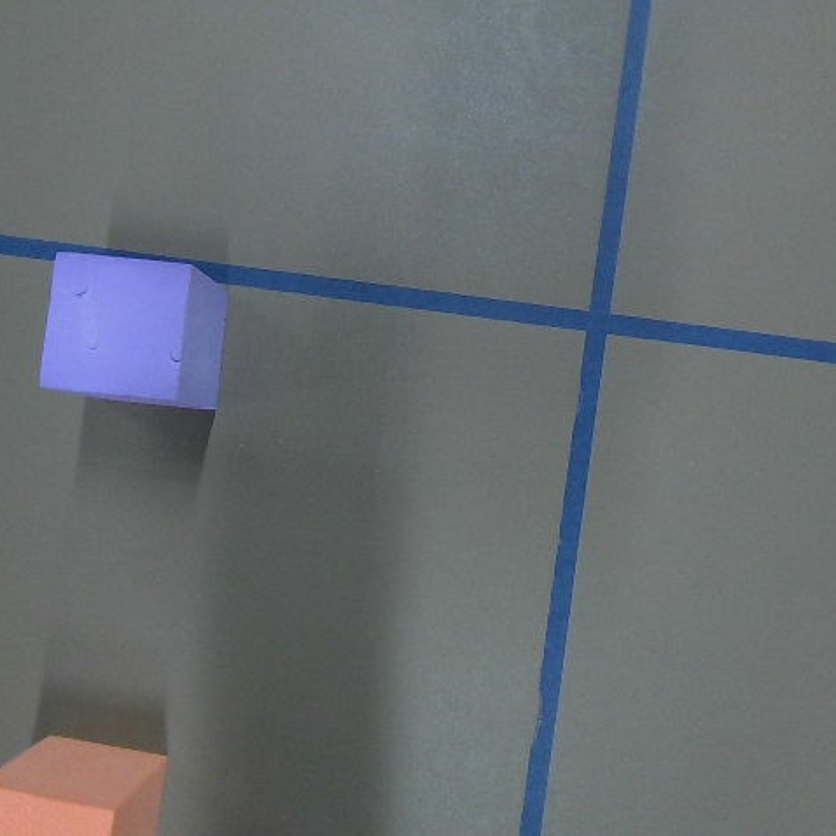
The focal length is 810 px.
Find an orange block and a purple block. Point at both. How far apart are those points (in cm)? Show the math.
Orange block: at (67, 787), depth ≈ 34.5 cm
Purple block: at (133, 324), depth ≈ 34.7 cm
Difference in the image plane ≈ 20.1 cm
Depth difference = 34.7 − 34.5 = 0.2 cm
Straight-line distance = √(difference in the image plane² + depth difference²) = √(20.1² + 0.2²) = 20.1 cm
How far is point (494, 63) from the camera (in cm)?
40.9
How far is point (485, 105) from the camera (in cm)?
40.8
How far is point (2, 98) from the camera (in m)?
0.420
